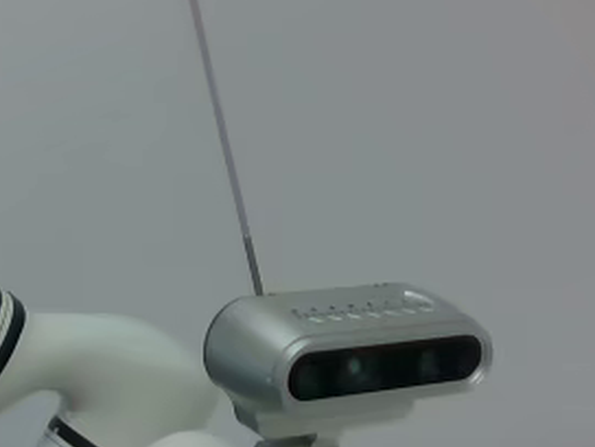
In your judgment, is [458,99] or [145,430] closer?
[145,430]

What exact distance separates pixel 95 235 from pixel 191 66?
117mm

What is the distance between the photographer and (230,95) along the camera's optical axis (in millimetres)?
807

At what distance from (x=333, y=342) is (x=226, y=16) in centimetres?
39.9

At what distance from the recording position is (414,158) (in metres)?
0.831

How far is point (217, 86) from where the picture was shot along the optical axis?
80.5 centimetres

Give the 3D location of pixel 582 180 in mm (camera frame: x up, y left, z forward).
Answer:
(26, -175, 851)

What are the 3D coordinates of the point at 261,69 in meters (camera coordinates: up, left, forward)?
(0.093, 0.022, 0.809)

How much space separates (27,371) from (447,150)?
37.3 centimetres

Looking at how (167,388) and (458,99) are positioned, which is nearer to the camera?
(167,388)

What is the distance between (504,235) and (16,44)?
0.322m

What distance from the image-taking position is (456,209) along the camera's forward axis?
838 millimetres

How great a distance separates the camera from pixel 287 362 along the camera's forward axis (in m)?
0.435

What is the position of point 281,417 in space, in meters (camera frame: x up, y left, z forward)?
(-0.065, 0.005, 0.446)

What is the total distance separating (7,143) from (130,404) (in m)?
0.274

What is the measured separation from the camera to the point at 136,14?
79.3cm

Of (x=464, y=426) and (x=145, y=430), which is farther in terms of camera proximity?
(x=464, y=426)

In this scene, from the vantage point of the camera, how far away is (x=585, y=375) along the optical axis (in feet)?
2.820

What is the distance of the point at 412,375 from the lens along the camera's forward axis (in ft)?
1.516

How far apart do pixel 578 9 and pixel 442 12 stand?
0.084 metres

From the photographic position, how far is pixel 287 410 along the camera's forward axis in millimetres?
440
